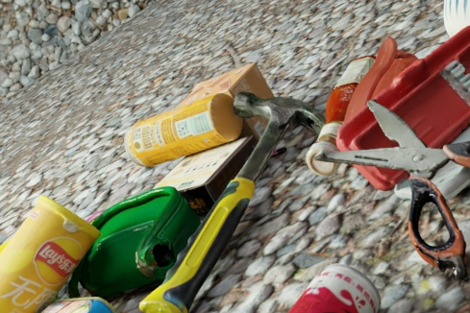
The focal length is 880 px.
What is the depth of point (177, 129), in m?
1.026
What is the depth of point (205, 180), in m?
0.982
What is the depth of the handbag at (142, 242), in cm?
90.7
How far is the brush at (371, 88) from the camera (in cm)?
88.0
